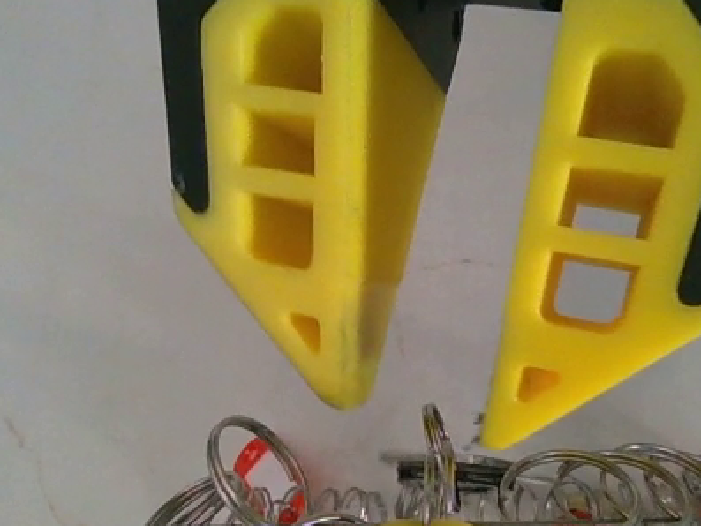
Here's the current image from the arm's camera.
[request] which is deeper the keys seen at (278, 505) or the spot at (108, 209)
[reply] The spot at (108, 209) is more distant.
[request] Estimate depth: the spot at (316, 4).
[reply] Its depth is about 3.4 inches.
[request] Camera distance of the spot at (25, 313)?
[reply] It's 13.1 inches away.
[request] What distance separates the spot at (211, 89) from the camera?
[reply] The depth is 3.7 inches.
